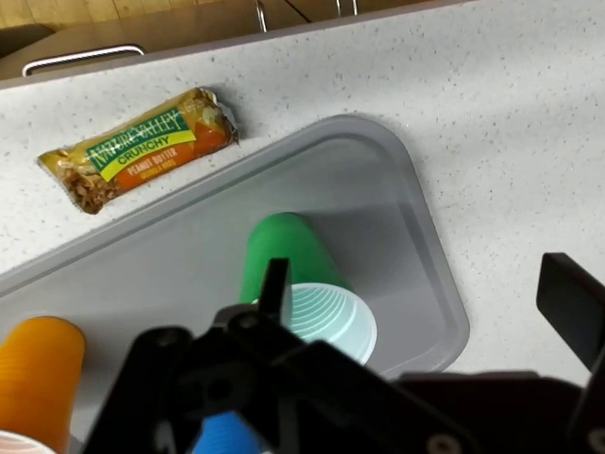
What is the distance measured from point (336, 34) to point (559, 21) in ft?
0.543

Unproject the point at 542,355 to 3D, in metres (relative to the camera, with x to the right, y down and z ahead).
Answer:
(0.275, 0.148, 0.515)

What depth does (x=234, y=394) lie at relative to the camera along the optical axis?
0.347 ft

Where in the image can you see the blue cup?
(226, 435)

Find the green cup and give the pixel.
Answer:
[283, 252]

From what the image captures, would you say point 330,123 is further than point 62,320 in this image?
No

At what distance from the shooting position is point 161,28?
32.82 inches

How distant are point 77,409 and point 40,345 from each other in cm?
12.0

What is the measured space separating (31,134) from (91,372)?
22.1 centimetres

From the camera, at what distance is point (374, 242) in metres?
0.398

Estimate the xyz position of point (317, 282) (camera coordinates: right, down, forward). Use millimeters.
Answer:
(9, 32, 268)

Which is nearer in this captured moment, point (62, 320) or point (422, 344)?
point (62, 320)

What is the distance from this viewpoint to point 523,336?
49.2 centimetres

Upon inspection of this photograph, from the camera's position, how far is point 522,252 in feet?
1.413

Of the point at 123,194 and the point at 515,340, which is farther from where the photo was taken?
the point at 515,340

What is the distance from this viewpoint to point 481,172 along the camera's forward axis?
379 mm

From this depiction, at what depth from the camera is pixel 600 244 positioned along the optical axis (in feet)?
1.442

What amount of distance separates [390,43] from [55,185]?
0.257m

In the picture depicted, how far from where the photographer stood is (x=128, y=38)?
30.77 inches
